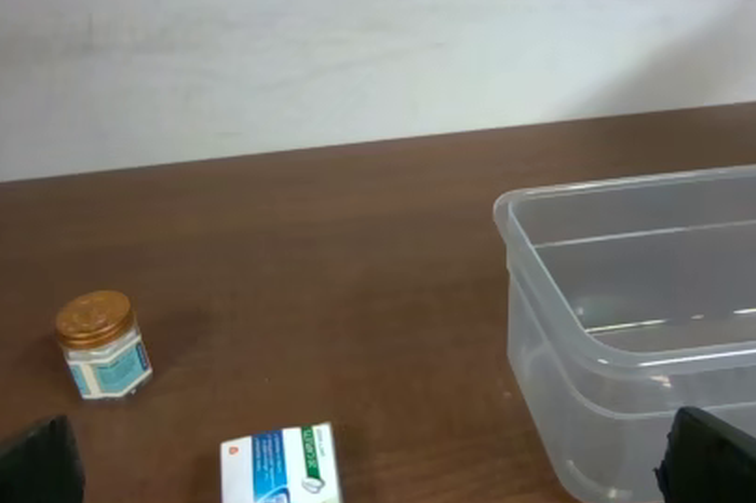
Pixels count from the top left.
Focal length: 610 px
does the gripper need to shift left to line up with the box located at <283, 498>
Yes.

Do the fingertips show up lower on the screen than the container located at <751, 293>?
Yes.

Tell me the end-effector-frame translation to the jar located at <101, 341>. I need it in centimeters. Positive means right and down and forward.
[-14.6, 12.0, 18.8]

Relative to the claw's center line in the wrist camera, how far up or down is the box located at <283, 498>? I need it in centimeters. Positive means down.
13.7

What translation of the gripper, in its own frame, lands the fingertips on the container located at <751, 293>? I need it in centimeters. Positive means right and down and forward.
[21.5, 11.3, 22.6]

